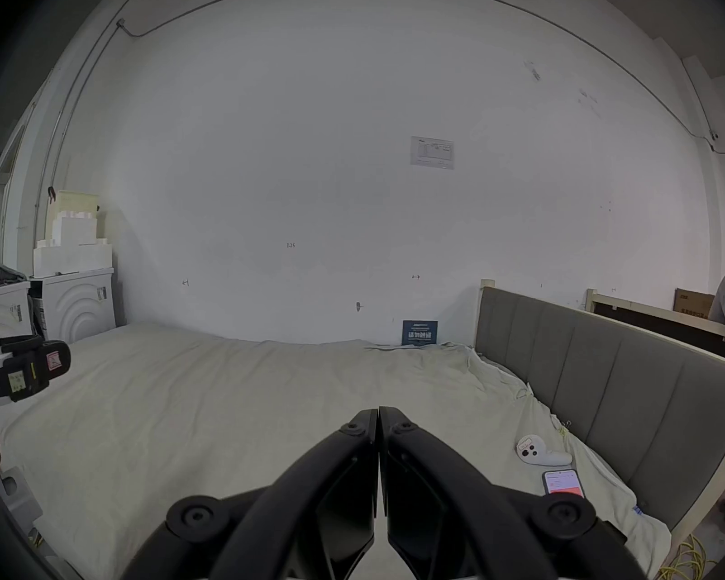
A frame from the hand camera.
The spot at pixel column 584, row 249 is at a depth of 117 centimeters.
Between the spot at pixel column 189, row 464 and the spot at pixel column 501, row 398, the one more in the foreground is the spot at pixel column 189, row 464.
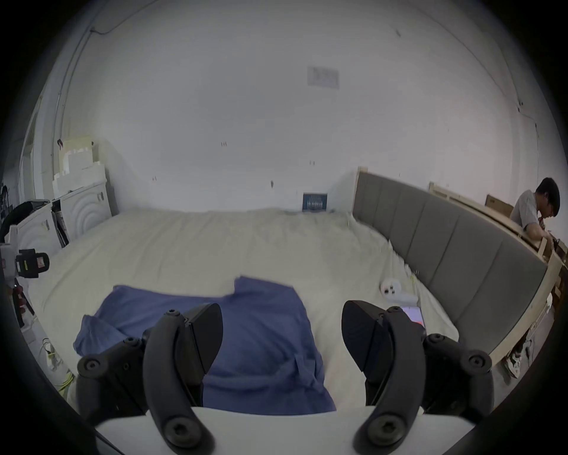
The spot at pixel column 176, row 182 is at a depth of 110 centimeters.
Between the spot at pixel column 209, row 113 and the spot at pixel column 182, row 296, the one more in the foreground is the spot at pixel column 182, row 296.
